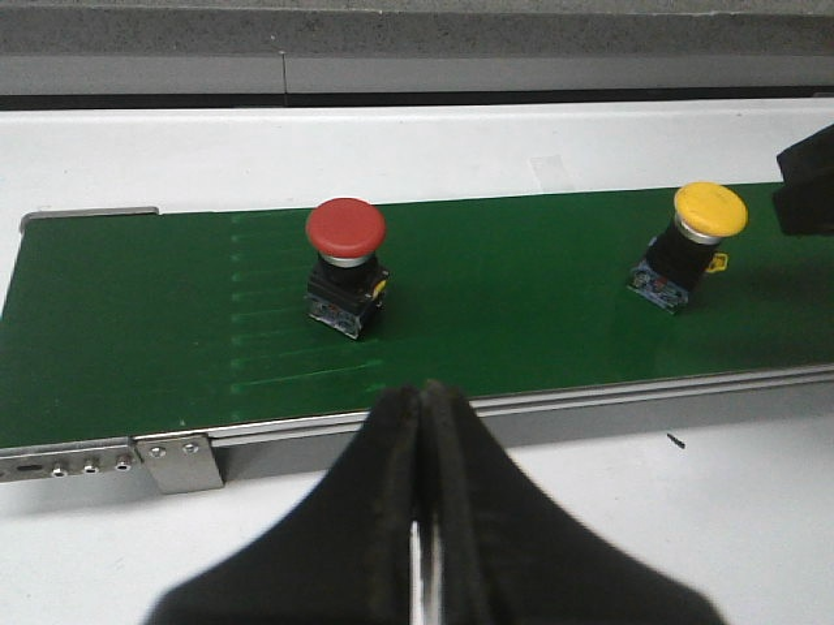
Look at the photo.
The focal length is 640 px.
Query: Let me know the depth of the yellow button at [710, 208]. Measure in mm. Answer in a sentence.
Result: I'd say 346 millimetres.
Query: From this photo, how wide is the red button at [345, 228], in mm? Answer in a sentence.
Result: That'd be about 39 millimetres.
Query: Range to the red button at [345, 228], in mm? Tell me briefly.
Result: Roughly 321 millimetres from the viewpoint.
